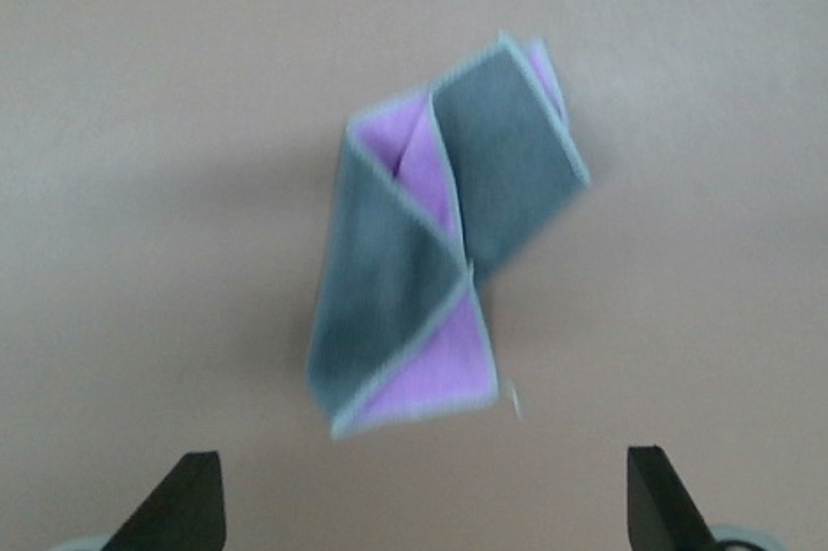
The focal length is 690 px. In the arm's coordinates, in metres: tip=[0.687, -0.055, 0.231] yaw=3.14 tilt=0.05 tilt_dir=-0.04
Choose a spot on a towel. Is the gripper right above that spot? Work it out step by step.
Towel: pixel (437, 241)
Going straight down, the gripper lands at: (471, 266)
Gap right in the image ≈ -0.019 m
Gap up in the image ≈ 0.015 m
Image right, in the arm's axes = (cos(yaw), sin(yaw)) = (cos(3.14), sin(3.14)) = (-1.000, 0.002)
Image up, in the arm's axes = (-sin(yaw), cos(yaw)) = (-0.002, -1.000)
Move = gap right × image right + gap up × image up = -0.019 × (-1.000, 0.002) + 0.015 × (-0.002, -1.000) = (0.019, -0.015) m
Goal = tip + move = (0.687, -0.055) + (0.019, -0.015) = (0.706, -0.070) m
Distance to move = √(0.019² + (-0.015)²) = 0.024 m
Lined up (within 0.02 m)? 0.024 ≥ 0.02, so no
